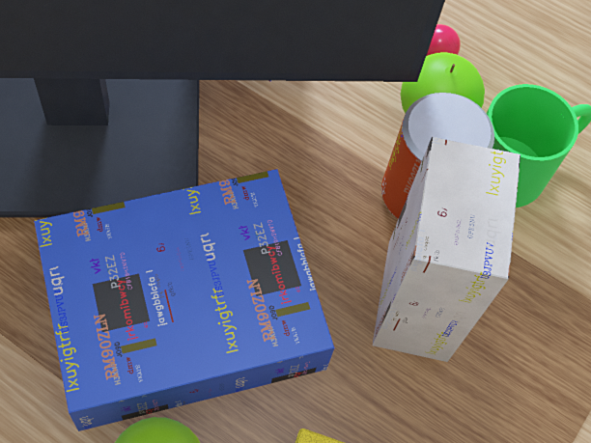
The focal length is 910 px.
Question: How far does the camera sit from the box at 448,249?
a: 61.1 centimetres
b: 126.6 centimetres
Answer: a: 61.1 centimetres

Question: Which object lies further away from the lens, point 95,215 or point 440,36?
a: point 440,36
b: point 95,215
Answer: a: point 440,36

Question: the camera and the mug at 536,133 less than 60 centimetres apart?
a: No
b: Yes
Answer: a: No

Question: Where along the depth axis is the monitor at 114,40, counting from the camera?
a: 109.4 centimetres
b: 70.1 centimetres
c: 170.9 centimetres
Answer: b: 70.1 centimetres

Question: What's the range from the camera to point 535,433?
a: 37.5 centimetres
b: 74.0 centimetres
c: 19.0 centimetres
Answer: b: 74.0 centimetres

